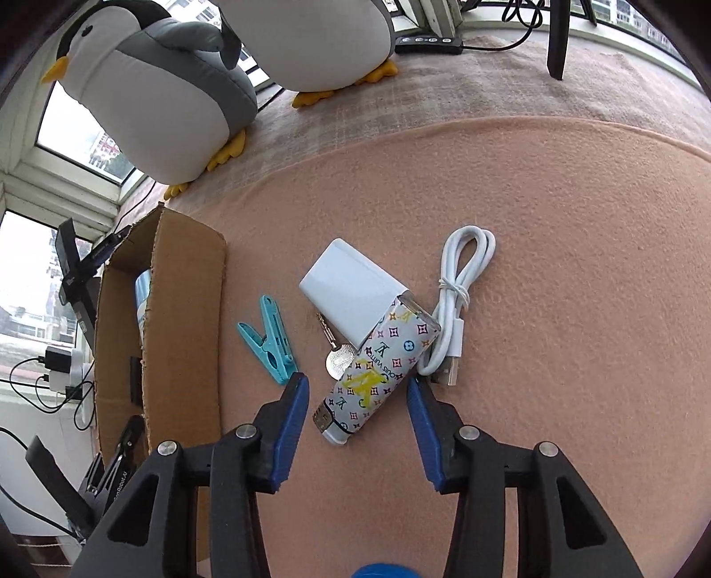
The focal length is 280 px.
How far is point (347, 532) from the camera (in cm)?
12.3
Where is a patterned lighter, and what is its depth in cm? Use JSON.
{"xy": [405, 330], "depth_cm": 10.6}
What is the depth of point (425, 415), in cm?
8.6
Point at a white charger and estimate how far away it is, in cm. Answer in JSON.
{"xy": [344, 283], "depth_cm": 12.8}
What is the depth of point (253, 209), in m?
0.20
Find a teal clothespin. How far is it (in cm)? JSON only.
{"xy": [272, 350], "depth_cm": 14.9}
